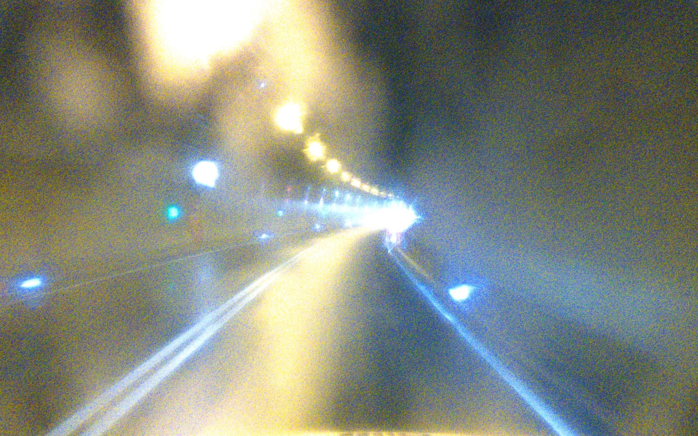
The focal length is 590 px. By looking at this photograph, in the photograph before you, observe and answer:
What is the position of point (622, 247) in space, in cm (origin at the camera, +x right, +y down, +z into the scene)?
(331, 34, 710)

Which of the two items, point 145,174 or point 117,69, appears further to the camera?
point 145,174

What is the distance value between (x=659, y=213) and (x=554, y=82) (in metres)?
3.45

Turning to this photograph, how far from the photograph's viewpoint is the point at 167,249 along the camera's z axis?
70.3 ft

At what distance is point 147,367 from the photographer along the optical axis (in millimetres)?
5811

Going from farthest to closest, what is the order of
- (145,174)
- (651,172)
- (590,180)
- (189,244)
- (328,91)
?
(189,244), (145,174), (328,91), (590,180), (651,172)

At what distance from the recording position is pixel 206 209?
27974 mm

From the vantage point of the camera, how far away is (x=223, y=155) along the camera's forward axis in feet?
96.4

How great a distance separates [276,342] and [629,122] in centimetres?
490

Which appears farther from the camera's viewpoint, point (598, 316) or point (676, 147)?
point (598, 316)

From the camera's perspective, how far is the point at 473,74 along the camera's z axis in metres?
13.2

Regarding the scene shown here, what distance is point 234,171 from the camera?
32.8 m

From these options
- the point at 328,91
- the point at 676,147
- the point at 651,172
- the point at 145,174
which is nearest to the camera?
the point at 676,147

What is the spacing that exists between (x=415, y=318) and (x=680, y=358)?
13.2ft

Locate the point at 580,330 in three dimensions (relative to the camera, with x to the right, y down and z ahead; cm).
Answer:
(288, 134, 732)

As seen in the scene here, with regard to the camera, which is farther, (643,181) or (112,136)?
(112,136)

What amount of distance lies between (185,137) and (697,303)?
20.6m

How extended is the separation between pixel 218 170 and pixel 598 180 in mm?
23968

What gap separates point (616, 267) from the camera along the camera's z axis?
23.4 ft

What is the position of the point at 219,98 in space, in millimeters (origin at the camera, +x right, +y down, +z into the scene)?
(-4155, -3656, 18886)

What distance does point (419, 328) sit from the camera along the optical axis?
8103mm

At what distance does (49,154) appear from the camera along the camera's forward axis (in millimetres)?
13959

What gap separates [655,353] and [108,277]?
11.4m
